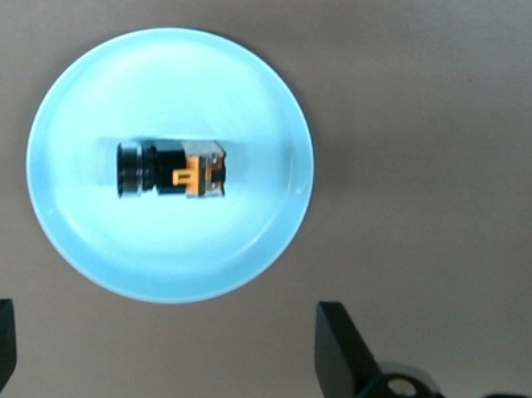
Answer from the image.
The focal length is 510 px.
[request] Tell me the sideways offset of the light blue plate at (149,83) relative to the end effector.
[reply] 2.0 cm left
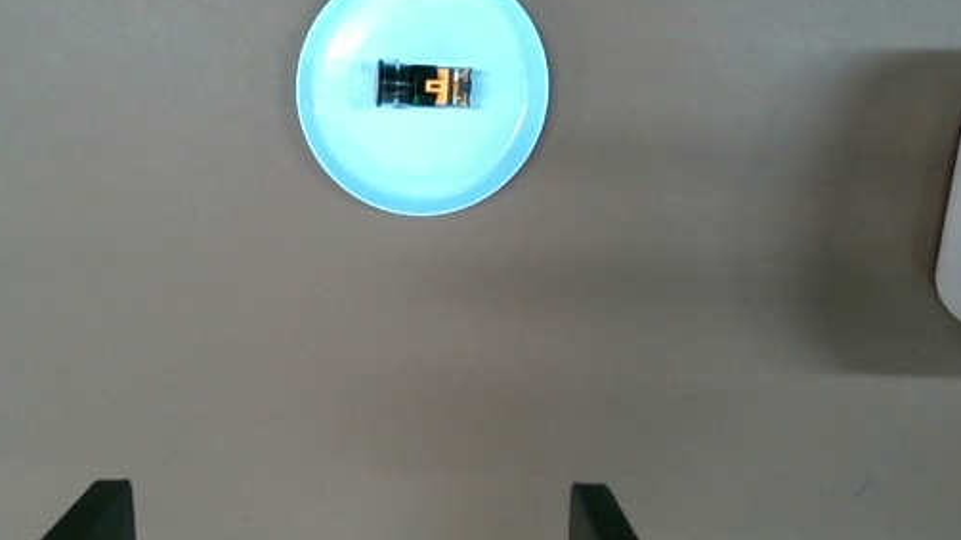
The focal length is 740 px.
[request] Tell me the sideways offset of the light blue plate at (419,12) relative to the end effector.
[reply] 2.5 cm right
